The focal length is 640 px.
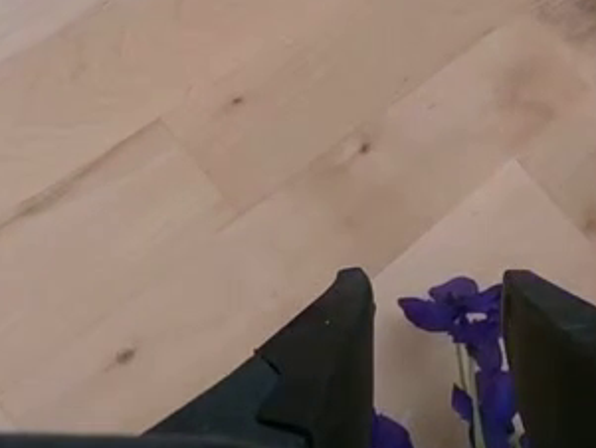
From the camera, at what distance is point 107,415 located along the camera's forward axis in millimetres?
208

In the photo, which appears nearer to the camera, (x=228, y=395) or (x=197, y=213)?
(x=228, y=395)

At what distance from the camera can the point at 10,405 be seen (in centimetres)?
20.5

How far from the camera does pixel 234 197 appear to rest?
234 mm

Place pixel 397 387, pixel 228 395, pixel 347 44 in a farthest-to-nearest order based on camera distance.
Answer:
pixel 347 44 > pixel 397 387 > pixel 228 395

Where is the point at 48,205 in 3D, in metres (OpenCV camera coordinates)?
(-0.082, -0.007, 0.224)

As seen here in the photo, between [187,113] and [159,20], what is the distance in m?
0.04

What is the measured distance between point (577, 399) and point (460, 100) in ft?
0.66

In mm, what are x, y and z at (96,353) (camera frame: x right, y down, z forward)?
(-63, 41, 213)

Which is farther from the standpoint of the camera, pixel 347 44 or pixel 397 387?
pixel 347 44

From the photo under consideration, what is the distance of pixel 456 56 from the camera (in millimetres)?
264

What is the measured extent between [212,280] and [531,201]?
128 mm

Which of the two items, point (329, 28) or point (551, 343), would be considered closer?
point (551, 343)

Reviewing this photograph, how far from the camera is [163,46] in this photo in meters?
0.25

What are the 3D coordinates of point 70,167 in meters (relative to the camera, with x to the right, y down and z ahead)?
(-0.077, -0.020, 0.229)

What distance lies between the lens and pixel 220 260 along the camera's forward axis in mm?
226

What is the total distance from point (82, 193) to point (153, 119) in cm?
3.6

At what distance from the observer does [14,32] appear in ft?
0.79

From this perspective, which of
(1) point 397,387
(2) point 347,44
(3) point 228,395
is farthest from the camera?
(2) point 347,44

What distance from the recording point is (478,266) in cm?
23.7

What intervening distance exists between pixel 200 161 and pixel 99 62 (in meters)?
0.05

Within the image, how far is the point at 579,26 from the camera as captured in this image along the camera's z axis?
0.28 meters

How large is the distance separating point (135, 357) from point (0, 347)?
4.0 cm
